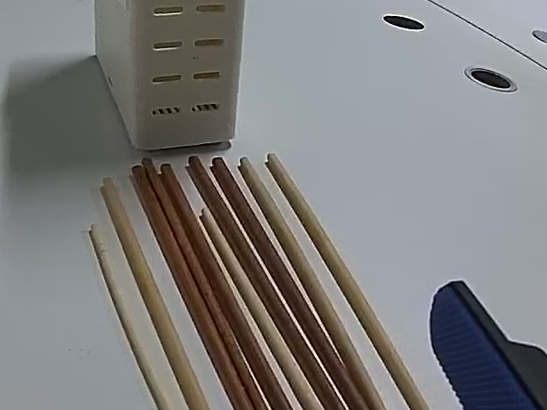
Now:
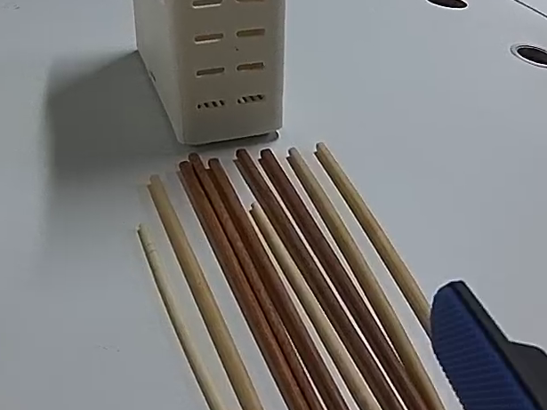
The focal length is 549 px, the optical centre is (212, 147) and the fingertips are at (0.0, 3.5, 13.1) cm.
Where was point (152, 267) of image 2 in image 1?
[103, 269]
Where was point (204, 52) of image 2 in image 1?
[161, 60]
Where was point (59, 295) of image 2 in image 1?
[12, 293]
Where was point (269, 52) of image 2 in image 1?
[225, 62]
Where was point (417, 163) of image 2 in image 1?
[366, 177]
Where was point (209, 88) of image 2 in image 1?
[165, 95]
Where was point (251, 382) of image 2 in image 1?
[198, 384]
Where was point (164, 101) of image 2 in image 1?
[119, 106]
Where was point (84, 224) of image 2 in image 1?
[39, 226]
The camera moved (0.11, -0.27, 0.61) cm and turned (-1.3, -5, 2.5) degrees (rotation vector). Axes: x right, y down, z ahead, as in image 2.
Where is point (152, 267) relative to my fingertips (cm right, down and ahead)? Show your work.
Same point in image 1: (103, 269)
Lens distortion: too large to triangulate
Depth ≈ 24.9 cm
Right of the camera ≈ -2.8 cm
Down from the camera ≈ 5.6 cm
Offset = (right, down, depth) - fingertips = (-2.8, 5.6, 24.9) - (0.0, 3.5, 13.1) = (-2.8, 2.1, 11.8) cm
Between the fingers? no
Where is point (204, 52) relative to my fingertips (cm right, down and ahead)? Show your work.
Same point in image 1: (161, 60)
Lens distortion: small
With the camera's turn undone = (161, 60) rotated by (1.3, 5, -2.5) degrees = (205, 49)
Disparity in y = 49 - 52 = -3 px, too small to triangulate
Depth ≈ 31.5 cm
Right of the camera = (x - centre x) · depth / focal length = (204 - 212) · 31.5 / 549 = -0.5 cm
Down from the camera = (y - centre y) · depth / focal length = (52 - 147) · 31.5 / 549 = -5.5 cm
Offset = (right, down, depth) - fingertips = (-0.5, -5.5, 31.5) - (0.0, 3.5, 13.1) = (-0.5, -9.0, 18.4) cm
Between the fingers? no
